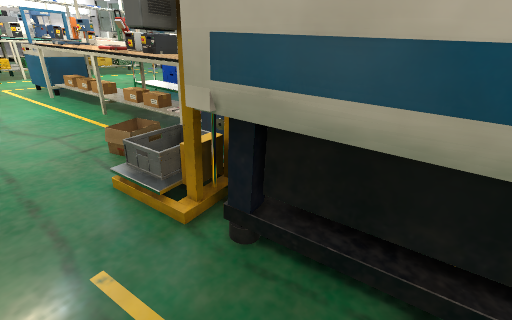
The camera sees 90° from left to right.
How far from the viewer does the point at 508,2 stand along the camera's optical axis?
19.66 inches

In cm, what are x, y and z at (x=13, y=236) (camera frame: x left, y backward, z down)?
(124.8, -132.7, 39.4)

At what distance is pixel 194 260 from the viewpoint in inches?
49.11

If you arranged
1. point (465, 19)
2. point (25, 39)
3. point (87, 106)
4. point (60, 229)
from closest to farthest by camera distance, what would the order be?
point (465, 19) → point (60, 229) → point (87, 106) → point (25, 39)

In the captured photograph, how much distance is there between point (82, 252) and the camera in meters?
1.255

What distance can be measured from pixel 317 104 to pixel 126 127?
220.4 cm

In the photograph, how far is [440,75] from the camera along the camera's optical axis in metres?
0.589

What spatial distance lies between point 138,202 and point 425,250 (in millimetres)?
1550

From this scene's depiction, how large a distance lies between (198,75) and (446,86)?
2.521 feet

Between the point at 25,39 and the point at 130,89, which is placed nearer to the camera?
the point at 130,89

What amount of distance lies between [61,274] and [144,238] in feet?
1.189

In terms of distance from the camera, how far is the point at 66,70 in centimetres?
430.7

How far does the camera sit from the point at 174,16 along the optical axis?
3.768 ft

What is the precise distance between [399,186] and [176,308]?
964mm

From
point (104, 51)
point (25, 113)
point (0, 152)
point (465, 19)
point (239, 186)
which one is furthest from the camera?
point (25, 113)

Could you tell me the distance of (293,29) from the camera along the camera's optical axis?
2.396 feet

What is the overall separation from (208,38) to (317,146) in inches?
22.20

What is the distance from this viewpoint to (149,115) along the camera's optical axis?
3517 millimetres

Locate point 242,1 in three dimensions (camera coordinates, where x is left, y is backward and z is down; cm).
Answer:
(4.1, -78.3, -48.1)

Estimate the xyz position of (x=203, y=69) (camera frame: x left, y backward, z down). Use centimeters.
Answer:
(19.3, -94.7, -33.2)

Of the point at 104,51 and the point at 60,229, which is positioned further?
the point at 104,51

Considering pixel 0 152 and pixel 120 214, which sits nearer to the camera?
pixel 120 214

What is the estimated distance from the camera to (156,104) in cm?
308.8
